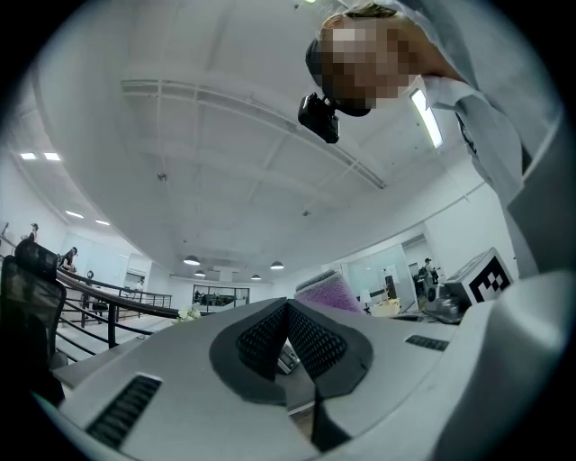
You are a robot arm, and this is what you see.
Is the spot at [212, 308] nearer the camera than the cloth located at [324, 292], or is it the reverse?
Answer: cloth located at [324, 292]
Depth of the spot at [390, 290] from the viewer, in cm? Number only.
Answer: 258.0
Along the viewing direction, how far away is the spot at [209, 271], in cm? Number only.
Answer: 622.6
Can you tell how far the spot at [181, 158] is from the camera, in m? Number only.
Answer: 2.138
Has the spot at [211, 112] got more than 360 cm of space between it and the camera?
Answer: No.
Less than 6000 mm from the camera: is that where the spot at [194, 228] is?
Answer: Yes.
